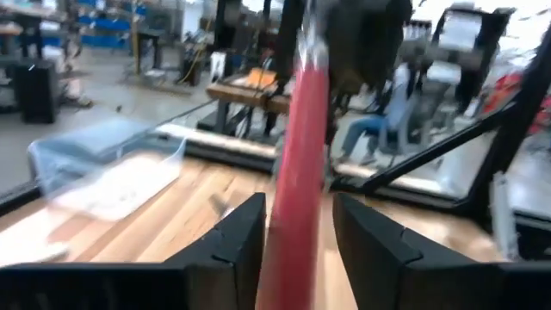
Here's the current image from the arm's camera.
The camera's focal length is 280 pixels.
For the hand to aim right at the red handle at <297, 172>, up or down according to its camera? up
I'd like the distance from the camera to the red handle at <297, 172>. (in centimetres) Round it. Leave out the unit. 10
